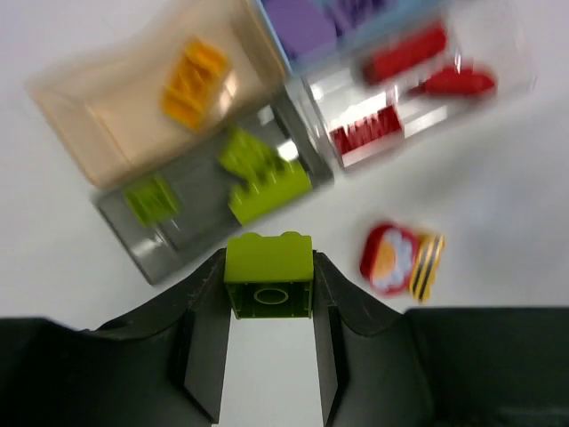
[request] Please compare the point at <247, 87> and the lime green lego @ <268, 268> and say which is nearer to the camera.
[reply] lime green lego @ <268, 268>
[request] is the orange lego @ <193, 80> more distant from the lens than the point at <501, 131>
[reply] no
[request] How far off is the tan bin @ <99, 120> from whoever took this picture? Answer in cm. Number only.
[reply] 30.0
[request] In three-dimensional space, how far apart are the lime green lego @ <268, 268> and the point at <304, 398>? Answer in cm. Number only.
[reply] 28.5
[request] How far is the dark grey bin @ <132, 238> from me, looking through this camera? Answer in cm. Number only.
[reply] 26.7
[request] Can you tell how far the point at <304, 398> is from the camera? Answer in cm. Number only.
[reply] 35.1
